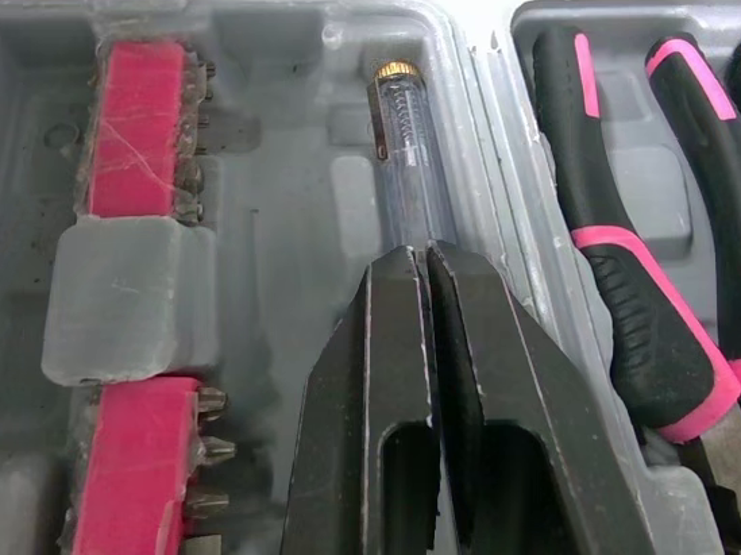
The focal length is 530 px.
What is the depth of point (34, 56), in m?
0.122
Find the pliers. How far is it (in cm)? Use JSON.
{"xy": [612, 258], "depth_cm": 10.7}
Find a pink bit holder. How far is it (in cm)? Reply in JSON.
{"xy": [149, 110], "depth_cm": 11.4}
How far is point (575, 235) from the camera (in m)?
0.111
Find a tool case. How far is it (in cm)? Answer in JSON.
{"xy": [281, 197], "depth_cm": 11.8}
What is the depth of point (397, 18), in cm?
12.6
